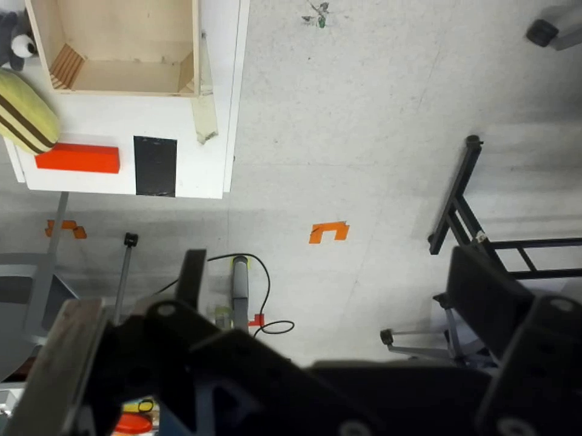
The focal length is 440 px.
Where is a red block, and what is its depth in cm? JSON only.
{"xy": [79, 158], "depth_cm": 49.0}
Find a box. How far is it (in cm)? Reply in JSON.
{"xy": [123, 36], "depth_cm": 41.5}
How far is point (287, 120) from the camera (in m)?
1.383
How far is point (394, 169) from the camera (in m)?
1.518
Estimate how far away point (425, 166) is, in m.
1.513
